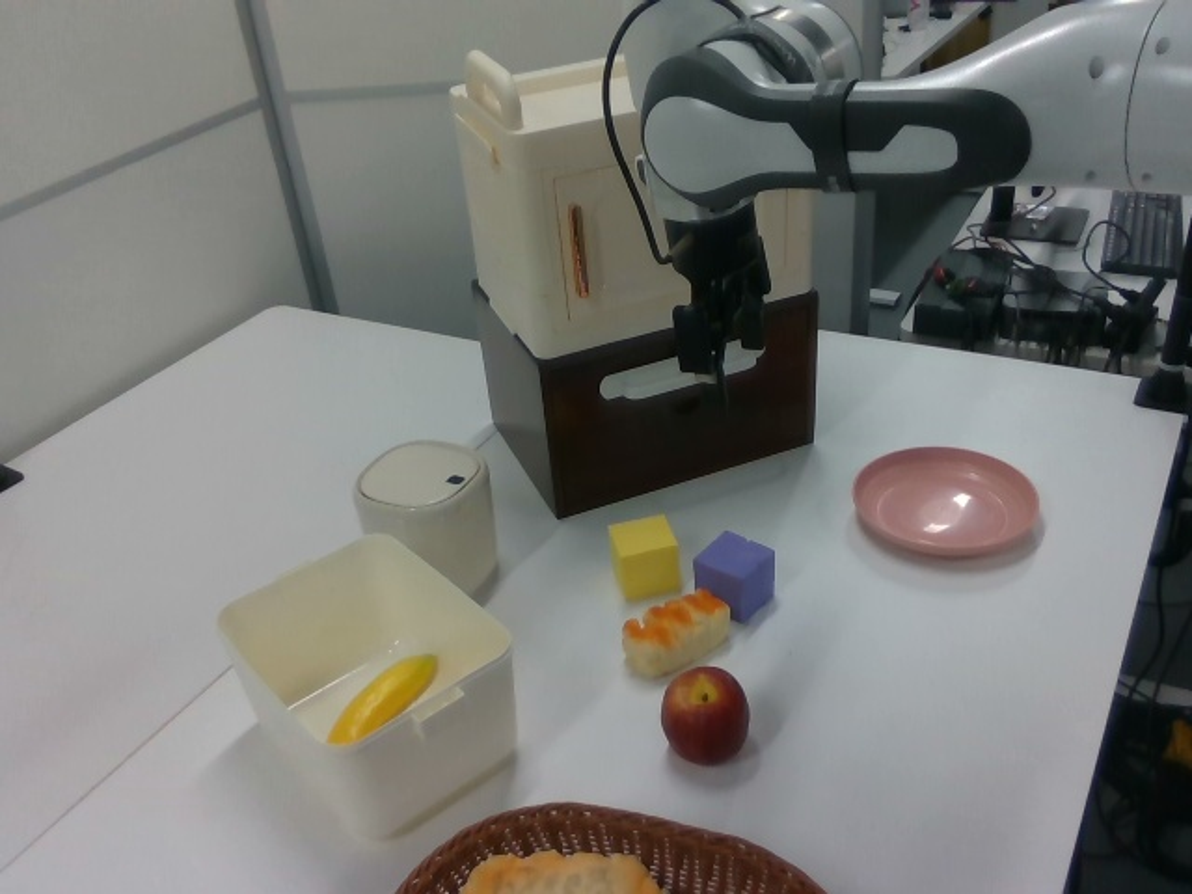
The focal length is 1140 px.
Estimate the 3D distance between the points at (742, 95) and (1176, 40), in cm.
24.5
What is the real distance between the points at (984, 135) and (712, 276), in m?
0.312
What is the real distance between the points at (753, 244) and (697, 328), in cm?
8.4
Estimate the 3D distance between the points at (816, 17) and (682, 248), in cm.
21.1
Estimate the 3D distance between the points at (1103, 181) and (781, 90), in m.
0.200
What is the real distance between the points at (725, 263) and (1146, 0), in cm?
36.9
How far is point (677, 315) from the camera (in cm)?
93.2
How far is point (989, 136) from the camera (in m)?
0.651
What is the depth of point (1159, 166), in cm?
63.1
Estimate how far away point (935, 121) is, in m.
0.660
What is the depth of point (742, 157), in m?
0.734
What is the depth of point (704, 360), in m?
0.940
